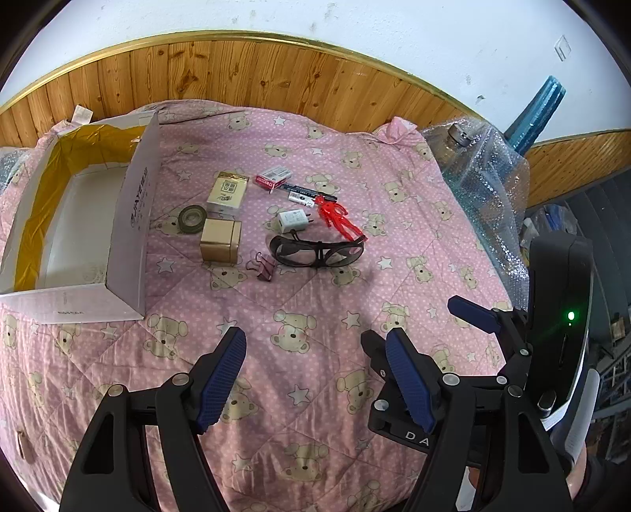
How far off is pixel (x=519, y=297) from whoever took this picture? Use a full sentence.
The distance between the lens and pixel (x=519, y=297) is 0.527 meters.
How far is pixel (x=330, y=248) away from pixel (x=379, y=63)? Use a full sentence.
The segment joining pixel (x=330, y=248) and pixel (x=379, y=63) has a length of 0.450 meters.
What distance separates pixel (x=198, y=322) from the camera? Use a full sentence.
By my estimate, pixel (x=198, y=322) is 0.282 meters from the camera.
How far are pixel (x=459, y=190) and pixel (x=198, y=322) from each other? Use a full sentence.
The distance from pixel (x=459, y=190) to pixel (x=198, y=322) is 0.754 meters.
How far is pixel (x=519, y=297) from pixel (x=379, y=381)? Use a full sentence.
The vector from pixel (x=519, y=297) to pixel (x=379, y=381) has a length of 0.561 meters.
Camera-to-pixel (x=459, y=190) range? Use a full sentence.
The picture puts pixel (x=459, y=190) at a depth of 0.627 meters.
How far is pixel (x=379, y=63) from where the picture was taken? Use a full sentence.
Looking through the camera, pixel (x=379, y=63) is about 0.389 meters away.
